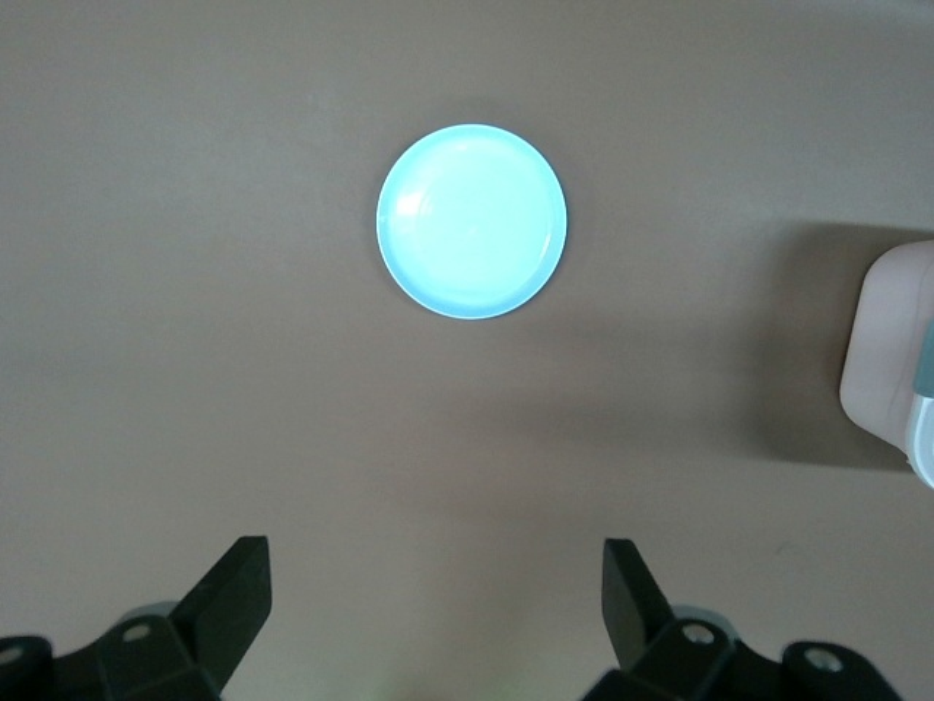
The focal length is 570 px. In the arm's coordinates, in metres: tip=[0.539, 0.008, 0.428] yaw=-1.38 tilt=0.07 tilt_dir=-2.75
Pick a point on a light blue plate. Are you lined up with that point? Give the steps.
Light blue plate: pixel (470, 219)
Spot straight below the gripper: (456, 352)
Gap right in the picture ≈ 0.017 m
Gap up in the picture ≈ 0.134 m
Picture right, in the arm's axes = (cos(yaw), sin(yaw)) = (cos(-1.38), sin(-1.38)) = (0.190, -0.982)
Picture up, in the arm's axes = (-sin(yaw), cos(yaw)) = (0.982, 0.190)
Move = gap right * picture right + gap up * picture up = 0.017 * (0.190, -0.982) + 0.134 * (0.982, 0.190) = (0.135, 0.009) m
Target = tip + move = (0.539, 0.008) + (0.135, 0.009) = (0.674, 0.017) m
Length of the move = sqrt(0.135^2 + 0.009^2) = 0.135 m
Lined up (within 0.02 m)? 0.135 >= 0.02, so no
